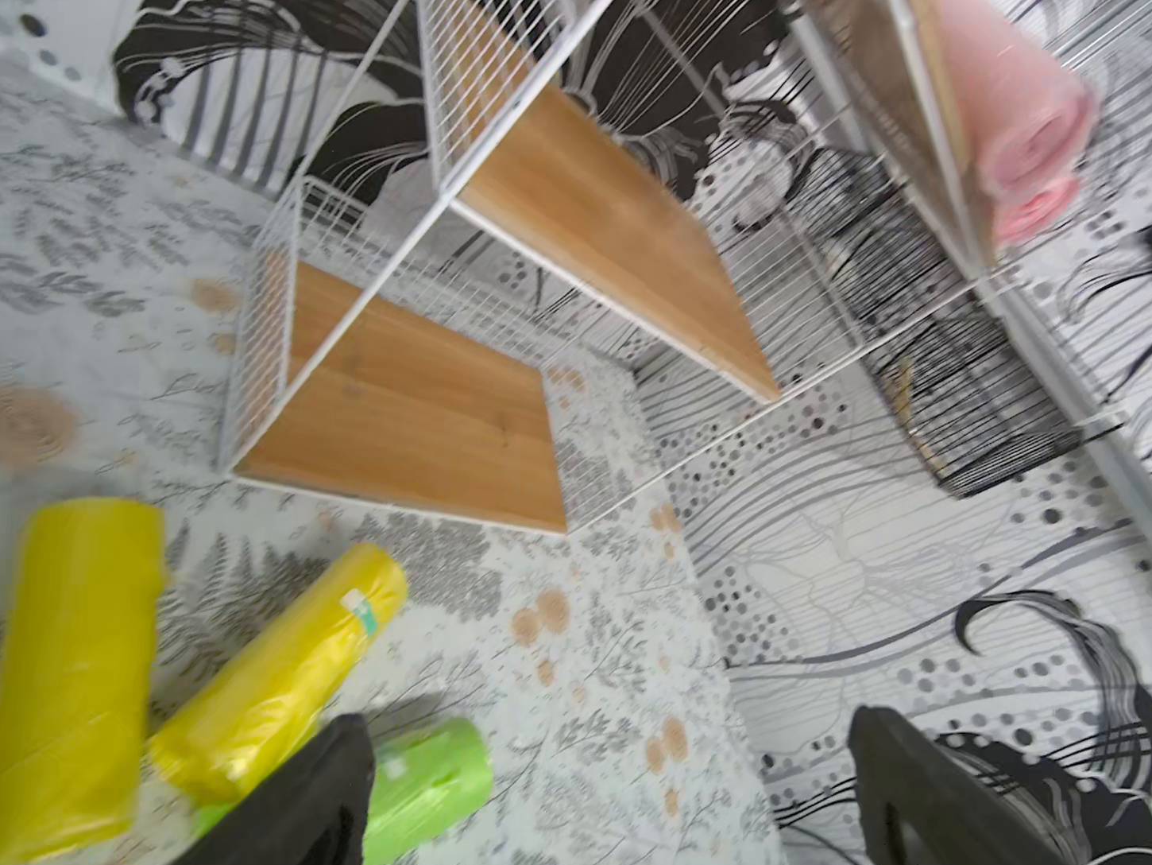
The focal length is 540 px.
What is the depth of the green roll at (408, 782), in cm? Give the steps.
Actual size ≈ 5.6 cm
Edges: (385, 742), (439, 835)
Size in the image = √((439 - 385)² + (835 - 742)²) = 108 px
Depth = focal length × actual size / size in the image = 540 × 5.6 / 108 = 28.0 cm
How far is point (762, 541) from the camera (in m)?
0.73
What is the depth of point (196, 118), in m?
0.43
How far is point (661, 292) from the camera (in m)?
0.34
